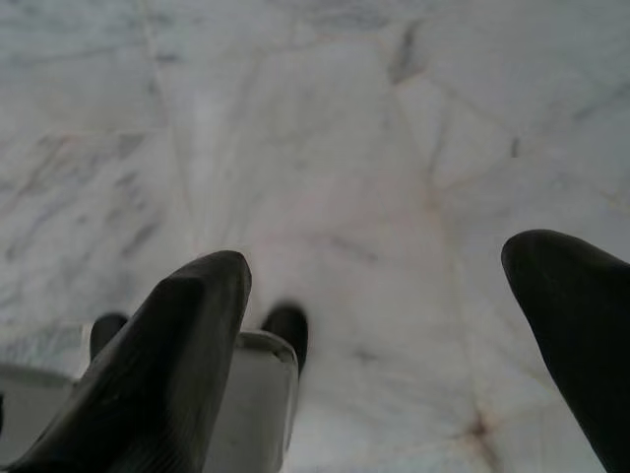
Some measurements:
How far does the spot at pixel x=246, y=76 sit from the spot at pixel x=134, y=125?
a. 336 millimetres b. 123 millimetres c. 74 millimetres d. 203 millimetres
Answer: d
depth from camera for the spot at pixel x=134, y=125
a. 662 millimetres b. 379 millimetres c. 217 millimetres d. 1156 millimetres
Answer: a
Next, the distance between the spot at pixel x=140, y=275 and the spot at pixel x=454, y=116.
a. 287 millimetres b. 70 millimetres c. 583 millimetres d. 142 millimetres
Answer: c
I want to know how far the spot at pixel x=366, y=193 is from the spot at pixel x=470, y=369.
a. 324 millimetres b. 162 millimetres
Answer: a
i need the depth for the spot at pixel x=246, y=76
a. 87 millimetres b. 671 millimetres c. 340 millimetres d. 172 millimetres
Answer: b
